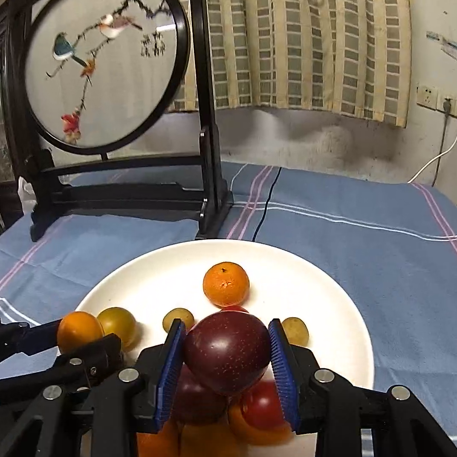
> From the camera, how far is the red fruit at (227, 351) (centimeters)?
10.2 cm
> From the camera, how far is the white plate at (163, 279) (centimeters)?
27.2 cm
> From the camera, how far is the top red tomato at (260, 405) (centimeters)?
12.0 cm
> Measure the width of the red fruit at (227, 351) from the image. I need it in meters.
0.038 m
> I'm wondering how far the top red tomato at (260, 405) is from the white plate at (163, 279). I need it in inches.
7.2 in
